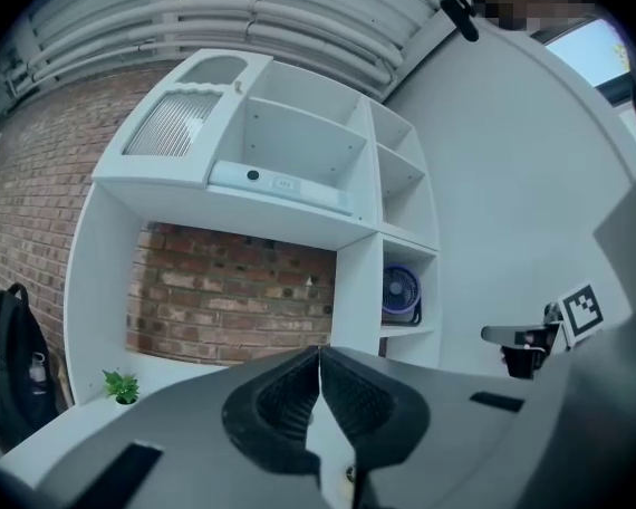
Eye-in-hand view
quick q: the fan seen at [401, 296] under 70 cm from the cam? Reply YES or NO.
YES
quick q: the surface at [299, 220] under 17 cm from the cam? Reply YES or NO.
NO
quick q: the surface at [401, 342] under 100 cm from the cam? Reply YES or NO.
YES
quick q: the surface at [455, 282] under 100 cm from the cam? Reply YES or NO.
YES
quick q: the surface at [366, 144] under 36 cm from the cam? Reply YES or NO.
NO
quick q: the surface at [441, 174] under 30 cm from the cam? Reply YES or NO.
NO
